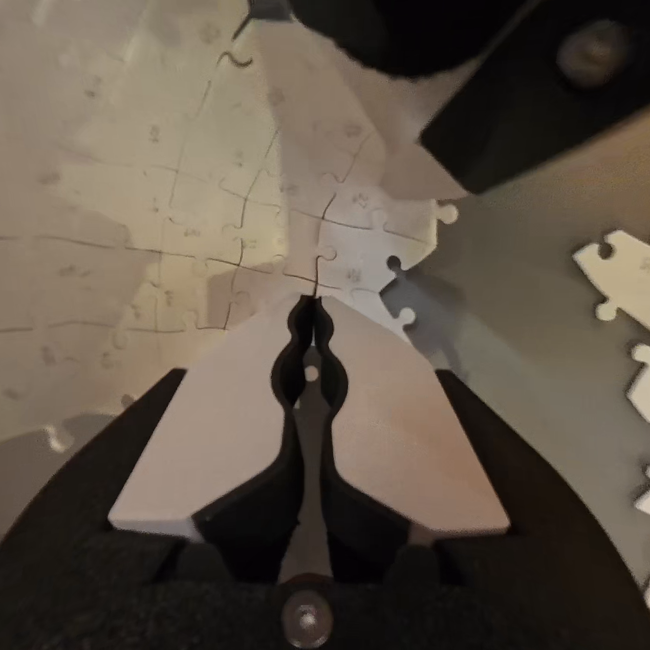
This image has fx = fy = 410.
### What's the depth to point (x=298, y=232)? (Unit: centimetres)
15.2 cm

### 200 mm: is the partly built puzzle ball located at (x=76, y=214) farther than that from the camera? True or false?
false

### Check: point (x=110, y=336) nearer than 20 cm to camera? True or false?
true

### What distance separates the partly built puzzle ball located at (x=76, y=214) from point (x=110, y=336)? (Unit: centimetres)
3.8 cm

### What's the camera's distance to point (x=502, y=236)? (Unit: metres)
0.148 m

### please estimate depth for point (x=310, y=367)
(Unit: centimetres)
16.0 cm

